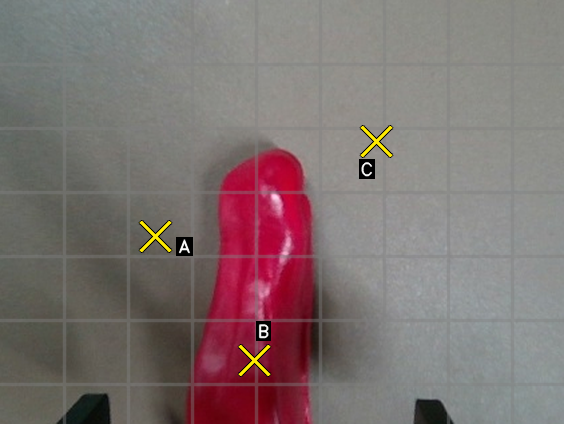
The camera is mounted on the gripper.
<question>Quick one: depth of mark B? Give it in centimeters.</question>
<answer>13.5</answer>
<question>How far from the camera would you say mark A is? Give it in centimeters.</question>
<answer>16.4</answer>
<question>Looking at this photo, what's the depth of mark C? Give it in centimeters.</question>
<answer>16.6</answer>
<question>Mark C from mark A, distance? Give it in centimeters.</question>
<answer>7.6</answer>
